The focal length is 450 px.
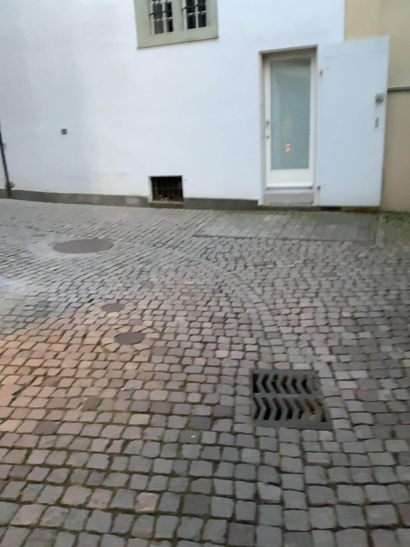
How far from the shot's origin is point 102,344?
304cm

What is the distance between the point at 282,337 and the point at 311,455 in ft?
3.85

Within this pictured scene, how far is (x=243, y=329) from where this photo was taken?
3252 mm

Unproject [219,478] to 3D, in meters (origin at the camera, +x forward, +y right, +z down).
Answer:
(1.85, 0.07, 0.87)

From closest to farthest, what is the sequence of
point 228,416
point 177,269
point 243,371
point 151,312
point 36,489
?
point 36,489 < point 228,416 < point 243,371 < point 151,312 < point 177,269

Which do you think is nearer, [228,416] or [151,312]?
[228,416]

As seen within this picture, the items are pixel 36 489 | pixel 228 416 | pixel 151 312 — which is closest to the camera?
pixel 36 489

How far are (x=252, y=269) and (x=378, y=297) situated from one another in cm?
123

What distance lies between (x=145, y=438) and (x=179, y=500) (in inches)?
16.6

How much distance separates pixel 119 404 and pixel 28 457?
20.5 inches

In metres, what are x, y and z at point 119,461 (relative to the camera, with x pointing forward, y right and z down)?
(1.97, -0.37, 0.85)

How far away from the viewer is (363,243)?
465 cm

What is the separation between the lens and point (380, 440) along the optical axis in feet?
6.80

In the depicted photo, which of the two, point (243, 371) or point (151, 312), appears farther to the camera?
point (151, 312)

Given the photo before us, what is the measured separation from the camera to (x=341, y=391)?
8.13ft

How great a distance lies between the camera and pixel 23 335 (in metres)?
3.20

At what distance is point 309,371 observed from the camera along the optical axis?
2699 mm

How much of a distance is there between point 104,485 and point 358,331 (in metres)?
1.99

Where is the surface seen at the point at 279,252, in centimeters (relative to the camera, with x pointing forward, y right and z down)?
(466, 78, -16)

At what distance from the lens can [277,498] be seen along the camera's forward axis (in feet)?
5.77

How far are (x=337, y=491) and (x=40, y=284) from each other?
334 centimetres

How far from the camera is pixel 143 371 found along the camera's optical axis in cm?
270
